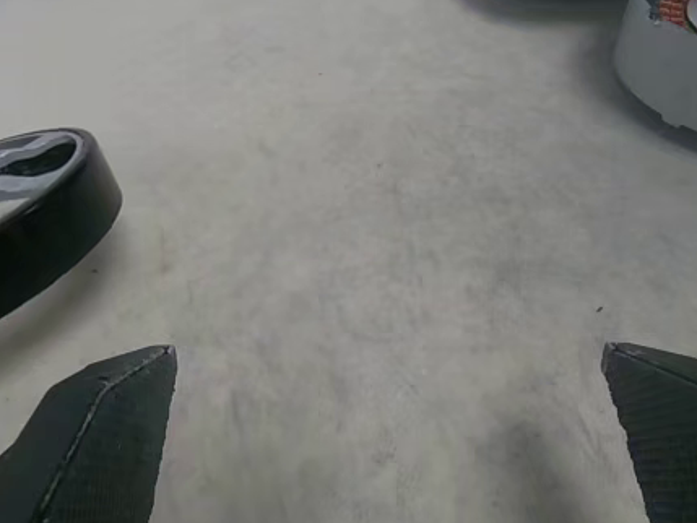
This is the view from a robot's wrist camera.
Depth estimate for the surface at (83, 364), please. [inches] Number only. 5.5
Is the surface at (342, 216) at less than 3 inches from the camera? No.
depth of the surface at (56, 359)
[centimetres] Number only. 14.3
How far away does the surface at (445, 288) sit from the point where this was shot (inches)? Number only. 6.0
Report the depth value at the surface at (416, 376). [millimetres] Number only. 135
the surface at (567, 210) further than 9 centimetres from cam Yes.
